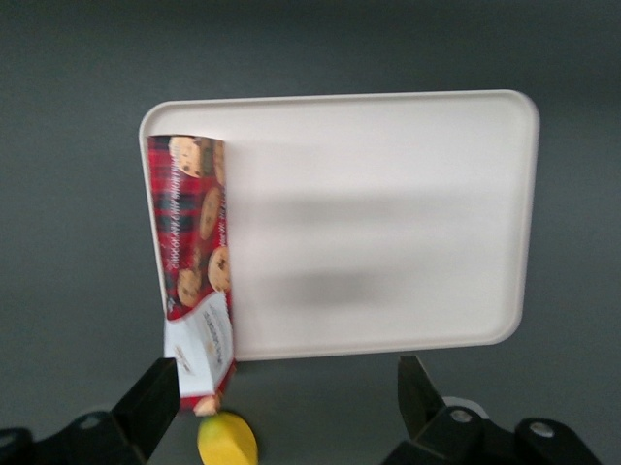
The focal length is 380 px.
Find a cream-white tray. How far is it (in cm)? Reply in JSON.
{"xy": [387, 222], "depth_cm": 38.2}
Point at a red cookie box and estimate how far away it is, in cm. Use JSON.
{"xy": [194, 252], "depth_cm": 30.6}
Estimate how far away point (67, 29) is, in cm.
33.2
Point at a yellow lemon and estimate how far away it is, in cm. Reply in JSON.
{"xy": [226, 441], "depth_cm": 40.2}
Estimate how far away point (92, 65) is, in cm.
33.9
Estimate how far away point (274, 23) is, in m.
0.338
